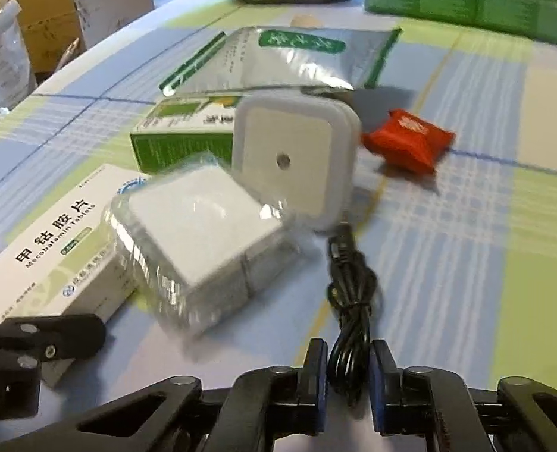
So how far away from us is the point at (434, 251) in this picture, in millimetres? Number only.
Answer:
211
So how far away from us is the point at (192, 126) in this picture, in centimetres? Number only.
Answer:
27.1
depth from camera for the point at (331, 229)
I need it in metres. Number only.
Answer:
0.224
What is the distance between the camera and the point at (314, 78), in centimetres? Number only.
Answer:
27.6
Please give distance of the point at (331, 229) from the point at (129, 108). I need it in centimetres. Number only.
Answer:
24.0
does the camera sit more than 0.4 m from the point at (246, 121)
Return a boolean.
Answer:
False
